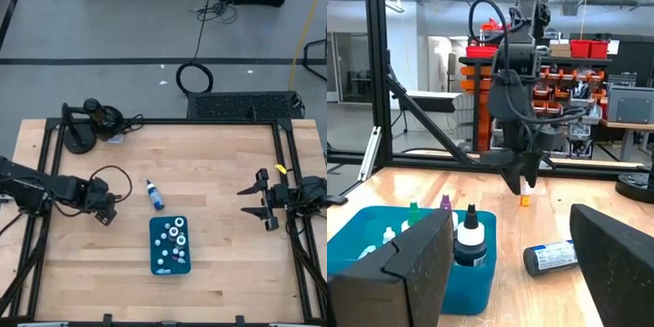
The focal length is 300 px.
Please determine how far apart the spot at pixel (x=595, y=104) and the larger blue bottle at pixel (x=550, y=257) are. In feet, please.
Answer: 7.0 ft
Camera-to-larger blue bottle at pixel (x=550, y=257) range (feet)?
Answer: 1.2 ft
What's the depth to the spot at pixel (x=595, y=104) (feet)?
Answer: 7.5 ft
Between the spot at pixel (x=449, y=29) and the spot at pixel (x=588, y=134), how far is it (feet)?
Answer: 11.2 ft
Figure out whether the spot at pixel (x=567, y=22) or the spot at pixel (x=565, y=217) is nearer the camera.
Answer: The spot at pixel (x=565, y=217)
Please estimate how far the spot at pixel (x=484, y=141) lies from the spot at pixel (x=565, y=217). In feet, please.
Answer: 7.7 ft
